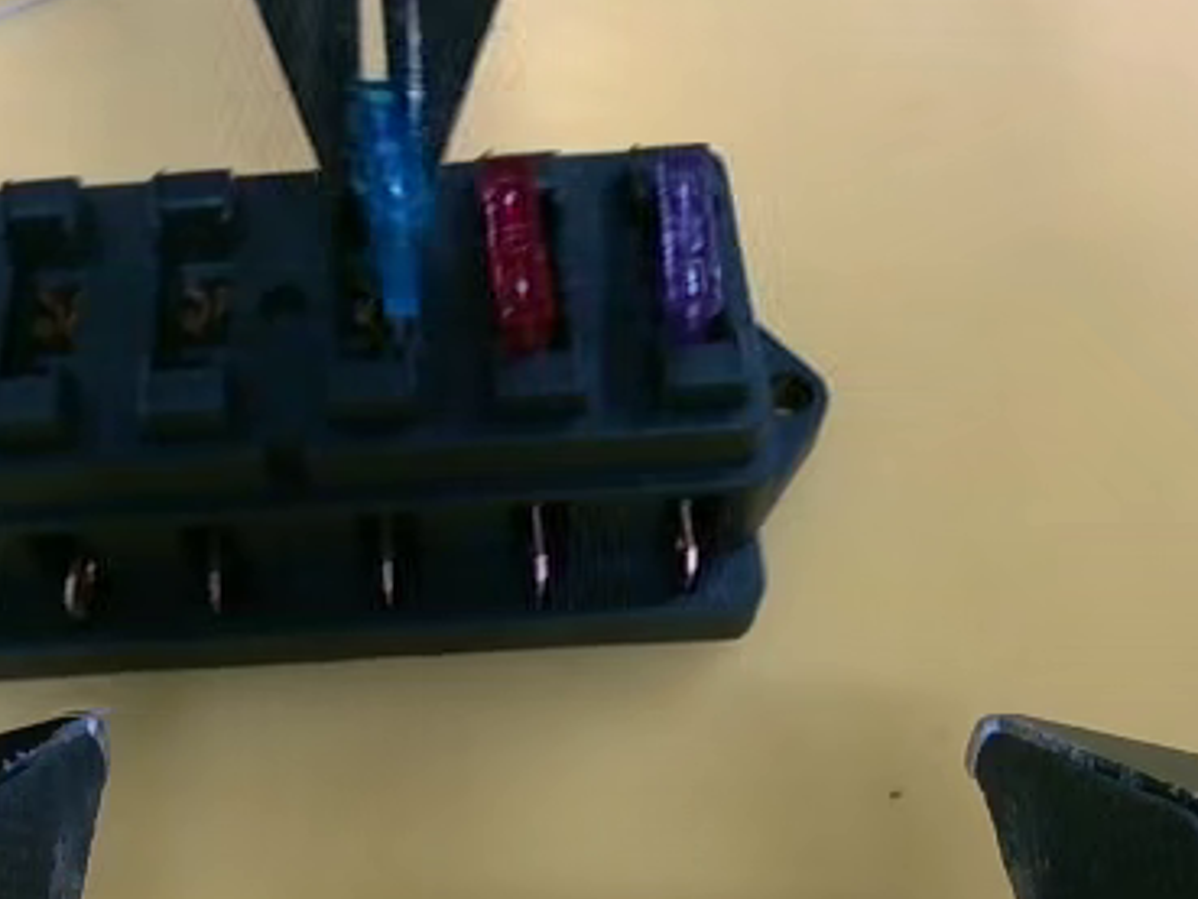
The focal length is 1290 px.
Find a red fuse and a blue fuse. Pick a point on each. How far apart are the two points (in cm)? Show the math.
Red fuse: pixel (511, 199), depth ~ 11.6 cm
Blue fuse: pixel (391, 176), depth ~ 10.7 cm
Gap in the image plane ~ 1.1 cm
Depth gap = 11.6 - 10.7 = 0.9 cm
Total distance = sqrt(gap in the image plane**2 + depth gap**2) = sqrt(1.1**2 + 0.9**2) = 1.4 cm
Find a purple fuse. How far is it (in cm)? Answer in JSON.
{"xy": [686, 176], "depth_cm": 11.7}
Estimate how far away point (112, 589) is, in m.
0.126
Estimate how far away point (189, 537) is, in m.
0.120
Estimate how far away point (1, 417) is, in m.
0.111
